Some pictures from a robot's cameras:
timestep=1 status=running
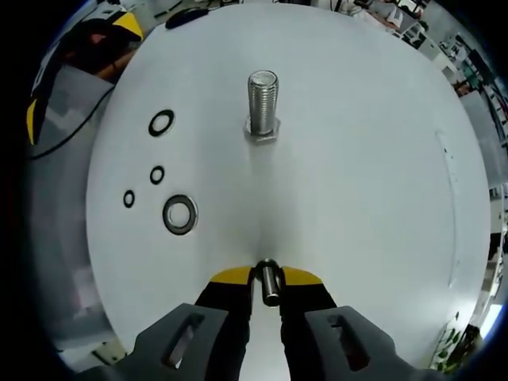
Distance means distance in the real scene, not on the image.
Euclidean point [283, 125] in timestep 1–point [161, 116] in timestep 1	13.5 cm
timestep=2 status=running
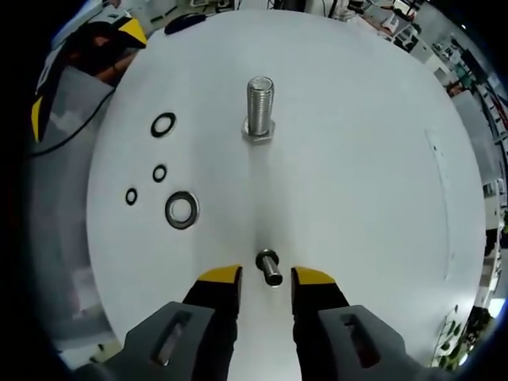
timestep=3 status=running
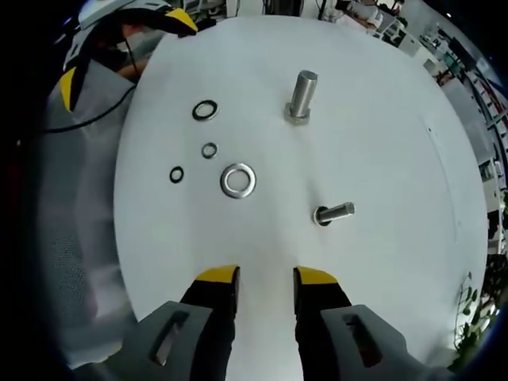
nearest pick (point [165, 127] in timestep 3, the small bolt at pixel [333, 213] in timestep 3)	The small bolt at pixel [333, 213] in timestep 3
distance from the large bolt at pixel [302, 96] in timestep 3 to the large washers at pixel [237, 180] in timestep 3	10.6 cm
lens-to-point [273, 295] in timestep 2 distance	13.2 cm
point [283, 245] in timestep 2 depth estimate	14.1 cm
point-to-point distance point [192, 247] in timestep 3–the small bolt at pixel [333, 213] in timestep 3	13.2 cm
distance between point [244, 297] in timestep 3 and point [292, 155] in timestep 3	15.2 cm
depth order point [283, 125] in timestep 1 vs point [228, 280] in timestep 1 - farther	Point [283, 125] in timestep 1
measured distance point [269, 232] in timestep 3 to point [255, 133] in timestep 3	10.5 cm
